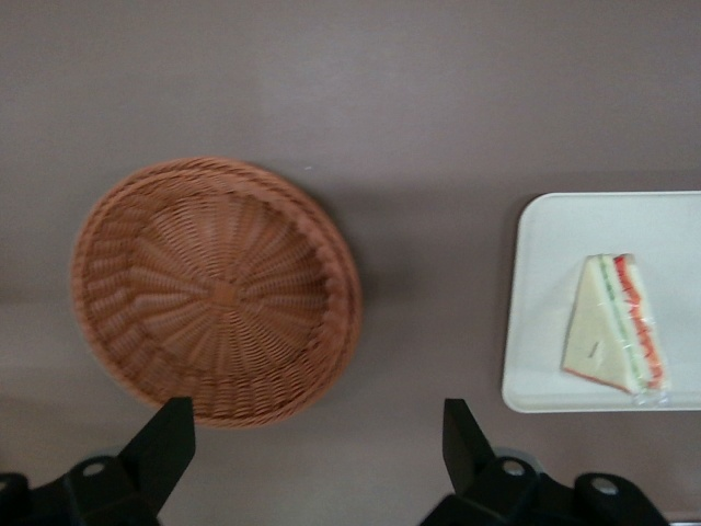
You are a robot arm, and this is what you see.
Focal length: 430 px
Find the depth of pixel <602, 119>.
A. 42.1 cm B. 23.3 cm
A.
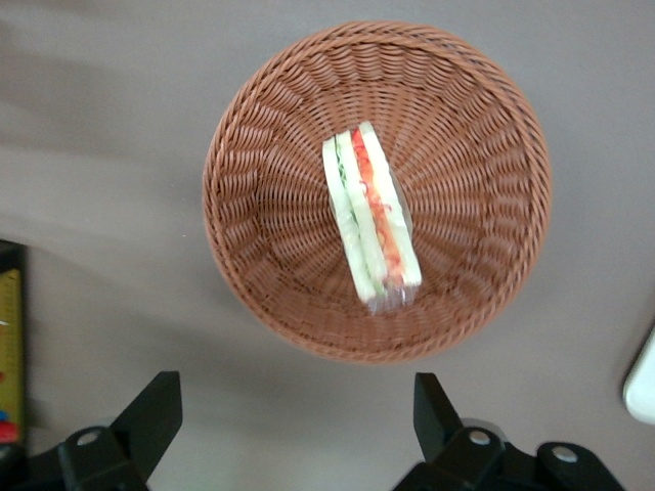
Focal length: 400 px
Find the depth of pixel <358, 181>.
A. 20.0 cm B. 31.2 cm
B.
